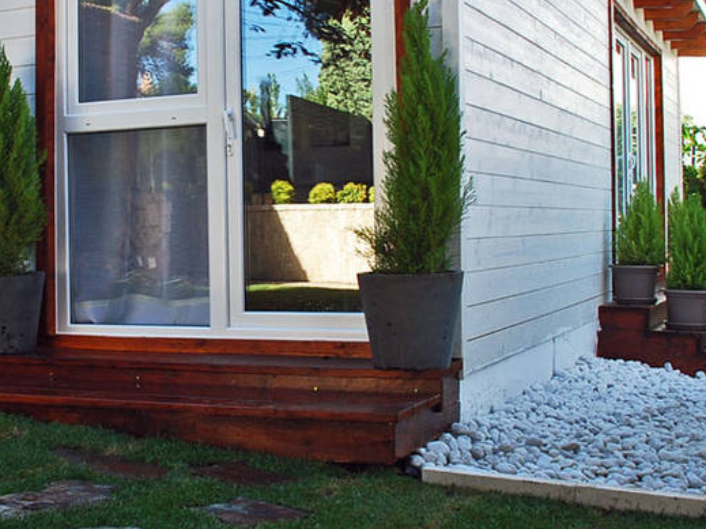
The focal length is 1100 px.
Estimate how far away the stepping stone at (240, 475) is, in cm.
378.7
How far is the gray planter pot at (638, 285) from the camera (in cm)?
743.4
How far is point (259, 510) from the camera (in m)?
3.33
